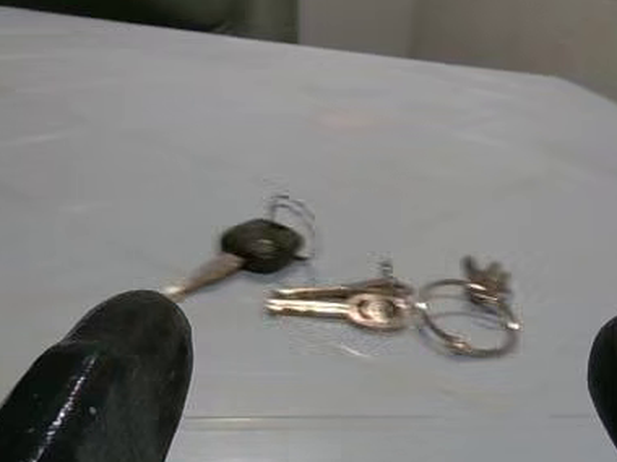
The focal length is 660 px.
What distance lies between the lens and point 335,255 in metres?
0.327

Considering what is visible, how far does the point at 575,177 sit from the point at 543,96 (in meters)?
0.336

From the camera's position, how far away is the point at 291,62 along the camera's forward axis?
31.30 inches

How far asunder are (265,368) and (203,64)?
1.821ft

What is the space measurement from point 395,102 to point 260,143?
0.239 metres

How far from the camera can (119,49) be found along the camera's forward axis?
748 mm

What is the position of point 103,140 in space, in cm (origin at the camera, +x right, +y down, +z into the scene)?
(-13.6, -6.0, 45.3)

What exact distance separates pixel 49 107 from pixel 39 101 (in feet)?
0.069

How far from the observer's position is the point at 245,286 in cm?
29.3

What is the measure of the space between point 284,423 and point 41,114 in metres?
0.367

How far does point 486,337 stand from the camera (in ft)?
0.882

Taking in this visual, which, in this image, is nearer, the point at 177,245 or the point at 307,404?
the point at 307,404

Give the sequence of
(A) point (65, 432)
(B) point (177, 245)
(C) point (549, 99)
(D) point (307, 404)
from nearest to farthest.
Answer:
(A) point (65, 432)
(D) point (307, 404)
(B) point (177, 245)
(C) point (549, 99)

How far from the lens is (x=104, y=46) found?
0.754 meters

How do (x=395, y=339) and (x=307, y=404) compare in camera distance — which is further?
(x=395, y=339)

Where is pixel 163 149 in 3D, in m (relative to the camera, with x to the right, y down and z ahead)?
(-0.096, -0.053, 0.449)

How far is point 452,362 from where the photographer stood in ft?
0.830

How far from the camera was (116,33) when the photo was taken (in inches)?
32.00

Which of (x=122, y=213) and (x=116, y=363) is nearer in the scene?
(x=116, y=363)

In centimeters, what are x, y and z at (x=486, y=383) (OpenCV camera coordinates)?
(6.8, 5.8, 24.3)

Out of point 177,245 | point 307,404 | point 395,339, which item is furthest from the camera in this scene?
point 177,245

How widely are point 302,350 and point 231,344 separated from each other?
2.7cm

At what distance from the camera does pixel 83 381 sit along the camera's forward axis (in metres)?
0.072
